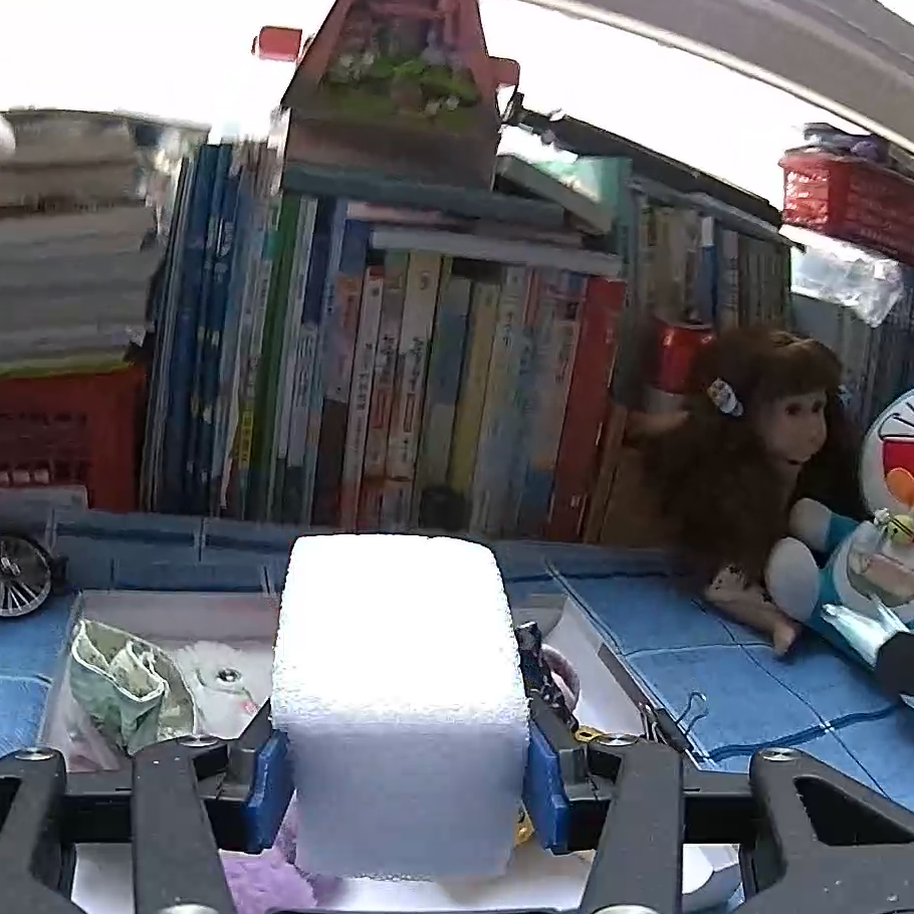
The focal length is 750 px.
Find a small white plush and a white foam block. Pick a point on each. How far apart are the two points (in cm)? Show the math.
Small white plush: at (216, 682), depth ≈ 33.5 cm
White foam block: at (402, 707), depth ≈ 12.6 cm
Gap in the image plane ≈ 9.8 cm
Depth gap = 33.5 − 12.6 = 20.9 cm
Straight-line distance = √(gap in the image plane² + depth gap²) = √(9.8² + 20.9²) = 23.1 cm
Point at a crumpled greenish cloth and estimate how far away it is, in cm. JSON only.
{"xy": [126, 682], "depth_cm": 27.8}
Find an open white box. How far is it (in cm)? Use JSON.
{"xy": [183, 616], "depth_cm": 41.0}
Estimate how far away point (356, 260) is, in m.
0.52
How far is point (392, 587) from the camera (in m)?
0.15
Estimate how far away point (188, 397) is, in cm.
50.3
